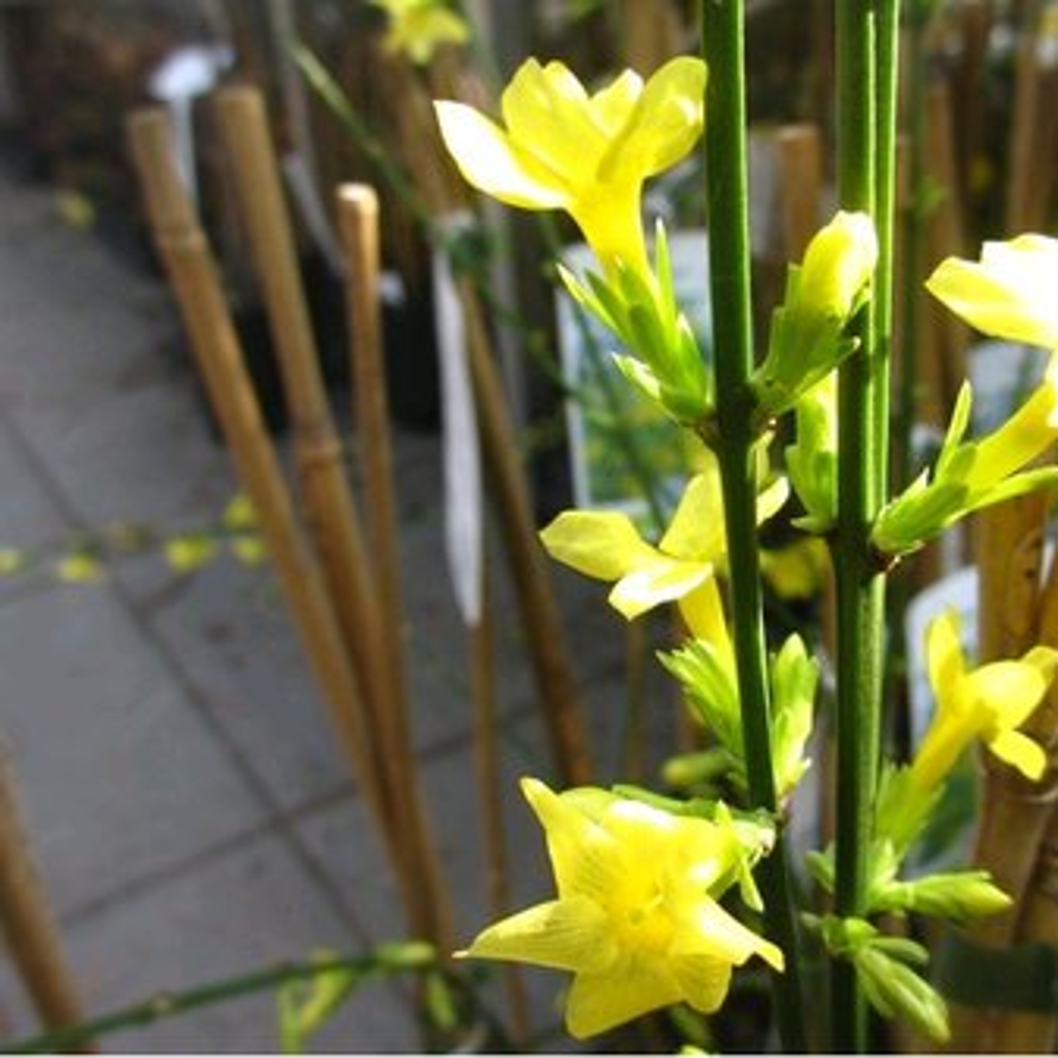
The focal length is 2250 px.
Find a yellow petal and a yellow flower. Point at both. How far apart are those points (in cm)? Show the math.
Yellow petal: pixel (1021, 290), depth ≈ 17.6 cm
Yellow flower: pixel (629, 908), depth ≈ 17.6 cm
Offset in the image plane ≈ 5.7 cm
Depth offset = 17.6 - 17.6 = 0.0 cm
Straight-line distance = √(offset in the image plane² + depth offset²) = √(5.7² + 0.0²) = 5.7 cm
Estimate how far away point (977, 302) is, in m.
0.175
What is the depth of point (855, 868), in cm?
19.3
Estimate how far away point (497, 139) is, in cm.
17.7
